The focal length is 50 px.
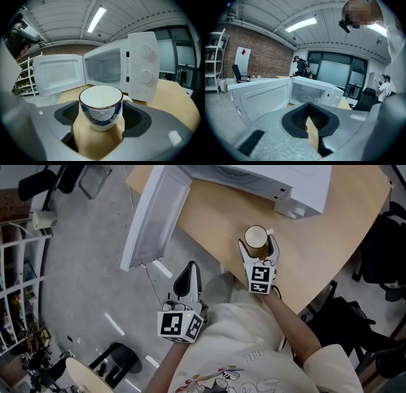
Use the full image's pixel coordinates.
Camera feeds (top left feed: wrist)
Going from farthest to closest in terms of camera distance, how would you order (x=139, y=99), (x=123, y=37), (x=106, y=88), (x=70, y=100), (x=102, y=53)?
1. (x=123, y=37)
2. (x=102, y=53)
3. (x=70, y=100)
4. (x=139, y=99)
5. (x=106, y=88)

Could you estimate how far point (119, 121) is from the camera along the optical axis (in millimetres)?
96

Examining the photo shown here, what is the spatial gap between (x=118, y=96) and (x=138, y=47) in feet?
0.535

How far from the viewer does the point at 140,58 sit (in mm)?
115

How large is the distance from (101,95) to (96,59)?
1.430 ft

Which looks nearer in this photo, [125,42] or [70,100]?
[125,42]

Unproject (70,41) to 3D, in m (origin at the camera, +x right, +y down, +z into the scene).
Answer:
(-1.645, -2.057, 1.914)

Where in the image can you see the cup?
[101,113]

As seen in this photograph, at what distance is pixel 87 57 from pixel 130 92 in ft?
1.118

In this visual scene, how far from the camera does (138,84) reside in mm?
139

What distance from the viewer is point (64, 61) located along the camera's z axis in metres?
0.262

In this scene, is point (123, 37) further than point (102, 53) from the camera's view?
Yes

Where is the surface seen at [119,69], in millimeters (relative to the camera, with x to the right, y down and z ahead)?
(192, -100, 456)

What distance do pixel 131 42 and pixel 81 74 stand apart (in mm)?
364

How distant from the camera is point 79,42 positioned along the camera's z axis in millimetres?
2167

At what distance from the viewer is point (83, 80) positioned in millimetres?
382

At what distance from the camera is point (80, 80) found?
0.361m

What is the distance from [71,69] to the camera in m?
0.309
